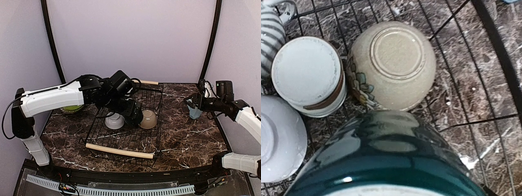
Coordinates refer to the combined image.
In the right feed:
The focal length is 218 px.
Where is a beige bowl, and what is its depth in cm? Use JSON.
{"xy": [392, 64], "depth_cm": 21.9}
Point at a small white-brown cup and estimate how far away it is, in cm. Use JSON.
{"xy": [308, 75], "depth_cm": 18.4}
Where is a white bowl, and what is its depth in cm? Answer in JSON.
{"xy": [262, 137], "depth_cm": 19.5}
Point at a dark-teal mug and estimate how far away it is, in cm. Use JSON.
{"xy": [386, 174], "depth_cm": 5.8}
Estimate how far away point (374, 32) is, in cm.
22.8
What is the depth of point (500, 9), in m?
0.366
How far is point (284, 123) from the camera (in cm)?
21.1
